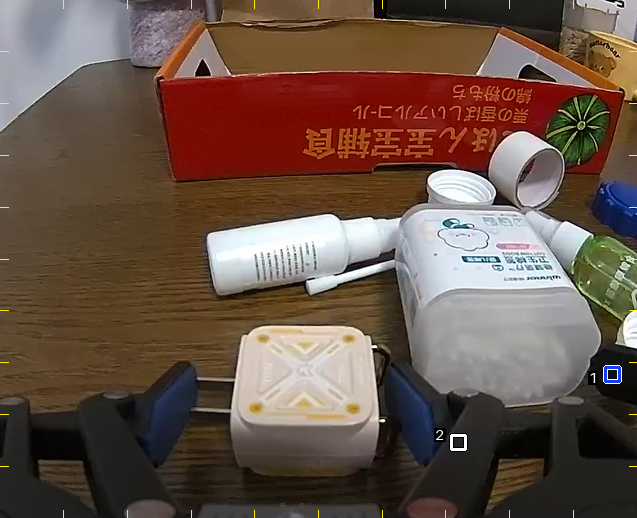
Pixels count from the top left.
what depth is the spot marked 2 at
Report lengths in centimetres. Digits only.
8.1
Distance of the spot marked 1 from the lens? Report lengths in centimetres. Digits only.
13.8
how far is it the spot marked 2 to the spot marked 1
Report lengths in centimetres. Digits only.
9.4
